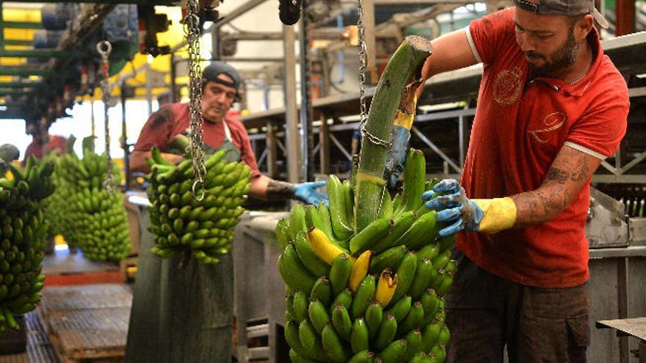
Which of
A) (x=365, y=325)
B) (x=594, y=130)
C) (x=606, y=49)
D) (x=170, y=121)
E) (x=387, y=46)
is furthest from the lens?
(x=387, y=46)

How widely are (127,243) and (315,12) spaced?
2.53 meters

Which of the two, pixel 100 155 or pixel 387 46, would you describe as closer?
pixel 100 155

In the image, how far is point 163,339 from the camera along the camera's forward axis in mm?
4109

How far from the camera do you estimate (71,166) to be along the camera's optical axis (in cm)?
685

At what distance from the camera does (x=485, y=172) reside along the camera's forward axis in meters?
2.61

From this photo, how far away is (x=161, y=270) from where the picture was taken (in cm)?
423

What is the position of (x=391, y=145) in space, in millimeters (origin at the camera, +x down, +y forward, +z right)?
(-94, 2117, 179)

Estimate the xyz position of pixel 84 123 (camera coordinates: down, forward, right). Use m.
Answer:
(-0.82, 11.45, -3.36)

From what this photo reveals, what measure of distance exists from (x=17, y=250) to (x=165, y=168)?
854mm

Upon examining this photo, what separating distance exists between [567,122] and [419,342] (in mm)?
882

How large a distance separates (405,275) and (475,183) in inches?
33.6

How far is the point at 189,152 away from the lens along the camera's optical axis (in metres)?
3.69

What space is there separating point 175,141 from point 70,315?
6.99 ft

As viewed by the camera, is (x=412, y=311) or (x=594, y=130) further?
(x=594, y=130)

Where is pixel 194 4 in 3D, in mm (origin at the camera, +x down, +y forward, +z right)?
(-557, 2551, -404)

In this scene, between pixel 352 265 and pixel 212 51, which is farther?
pixel 212 51

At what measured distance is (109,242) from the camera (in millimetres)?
6543

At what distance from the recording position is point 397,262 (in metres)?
1.91

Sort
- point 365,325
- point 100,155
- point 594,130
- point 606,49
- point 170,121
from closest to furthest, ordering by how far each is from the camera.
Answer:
point 365,325, point 594,130, point 606,49, point 170,121, point 100,155

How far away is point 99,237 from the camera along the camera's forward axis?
21.3ft

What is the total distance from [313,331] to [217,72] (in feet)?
9.17

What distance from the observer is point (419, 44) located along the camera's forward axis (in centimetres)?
201
